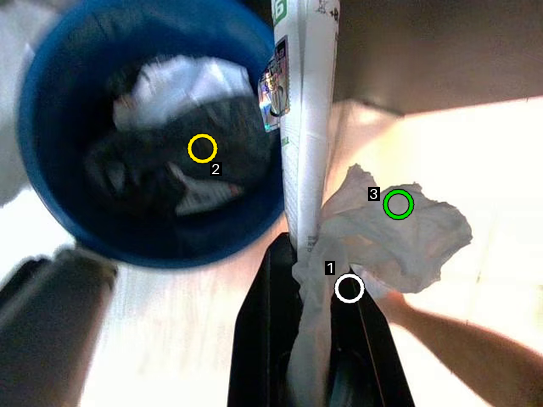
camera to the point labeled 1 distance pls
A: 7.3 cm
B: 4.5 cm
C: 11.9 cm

A

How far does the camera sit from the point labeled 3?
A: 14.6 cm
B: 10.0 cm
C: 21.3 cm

B

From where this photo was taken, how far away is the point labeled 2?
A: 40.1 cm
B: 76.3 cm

A

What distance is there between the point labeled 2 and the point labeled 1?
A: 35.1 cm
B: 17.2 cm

A

